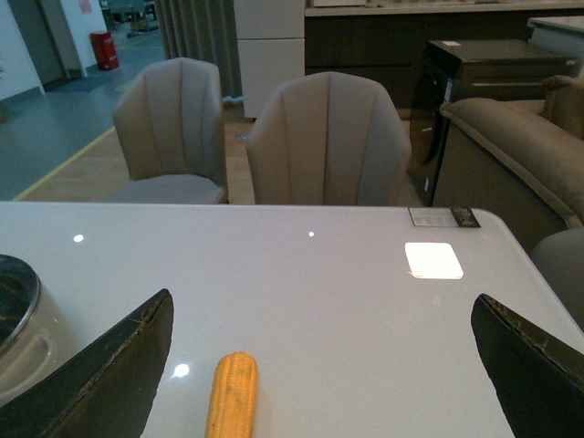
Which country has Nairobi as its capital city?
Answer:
Kenya
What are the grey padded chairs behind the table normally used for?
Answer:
They are normally used for sitting on.
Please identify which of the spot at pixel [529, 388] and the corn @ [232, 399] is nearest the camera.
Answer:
The spot at pixel [529, 388].
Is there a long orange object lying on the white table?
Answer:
Yes, a long orange object is lying on the table.
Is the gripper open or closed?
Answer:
It is open.
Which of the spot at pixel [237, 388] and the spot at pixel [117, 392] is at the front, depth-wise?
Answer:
The spot at pixel [117, 392].
